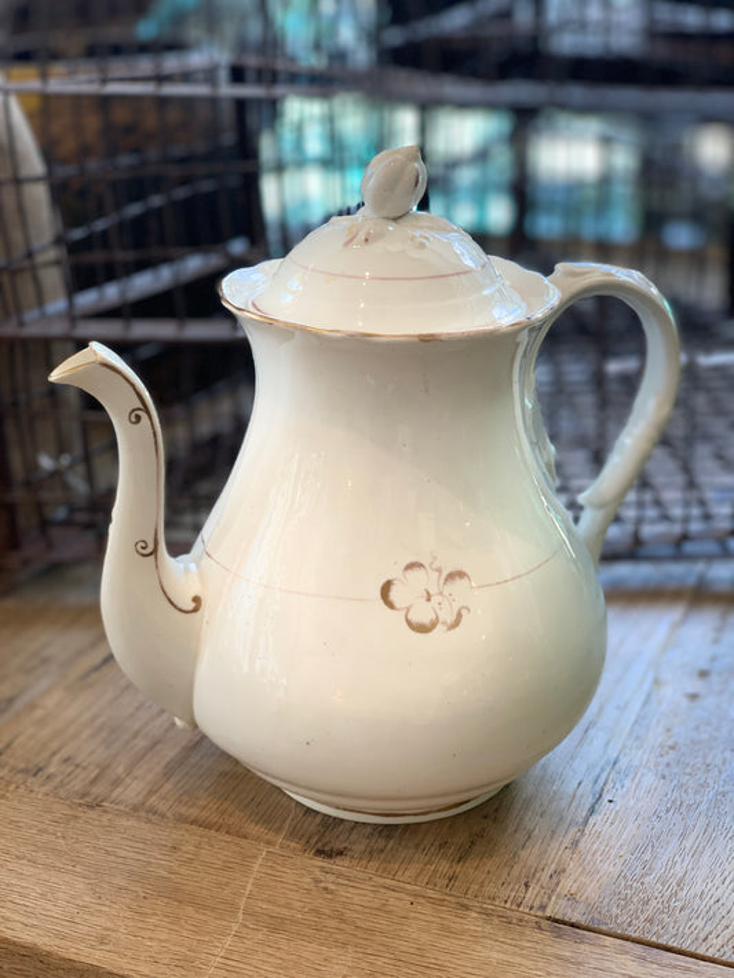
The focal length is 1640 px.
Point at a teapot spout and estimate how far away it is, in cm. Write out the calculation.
Location: (139, 544)
Endpoints: (98, 343), (183, 722)
Apparent size = √((183 - 98)² + (722 - 343)²) = 388 px
Real size ≈ 14.0 cm
Distance from the camera = focal length × real size / apparent size = 1640 × 14.0 / 388 = 59.2 cm
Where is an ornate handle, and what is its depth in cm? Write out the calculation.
Location: (646, 395)
Endpoints: (596, 560), (630, 271)
Apparent size = √((630 - 596)² + (560 - 271)²) = 291 px
Real size ≈ 11.4 cm
Distance from the camera = focal length × real size / apparent size = 1640 × 11.4 / 291 = 64.2 cm
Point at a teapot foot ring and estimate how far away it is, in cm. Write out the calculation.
Location: (395, 815)
Endpoints: (288, 795), (503, 787)
Apparent size = √((503 - 288)² + (795 - 787)²) = 215 px
Real size ≈ 8.0 cm
Distance from the camera = focal length × real size / apparent size = 1640 × 8.0 / 215 = 61.0 cm
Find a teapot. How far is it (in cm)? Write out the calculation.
Location: (380, 522)
Endpoints: (314, 808), (419, 153)
Apparent size = √((419 - 314)² + (808 - 153)²) = 663 px
Real size ≈ 23.1 cm
Distance from the camera = focal length × real size / apparent size = 1640 × 23.1 / 663 = 57.1 cm
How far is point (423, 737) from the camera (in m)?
0.56
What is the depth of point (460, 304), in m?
0.56
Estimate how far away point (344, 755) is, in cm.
56.6
